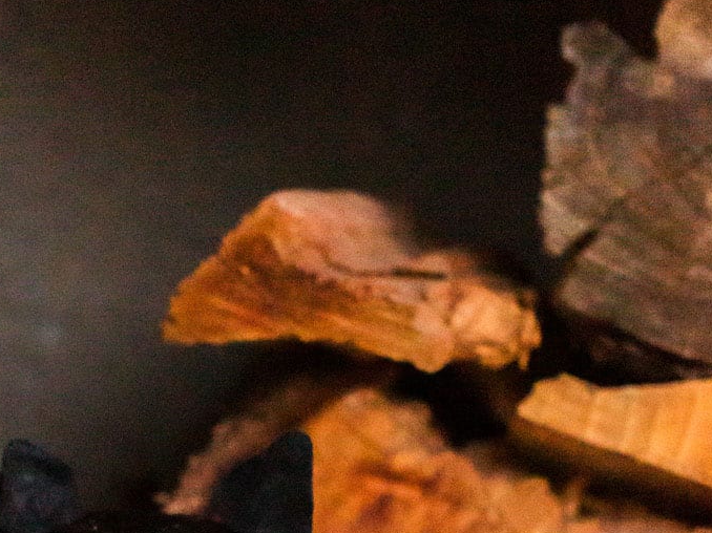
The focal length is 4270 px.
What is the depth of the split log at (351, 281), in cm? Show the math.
Edge pixels: (171, 297), (540, 337)
Actual size ~ 14.7 cm
Size in the image = sqrt((540 - 171)**2 + (337 - 297)**2) = 371 px
Distance from the camera = focal length * actual size / size in the image = 4270 * 14.7 / 371 = 169.2 cm
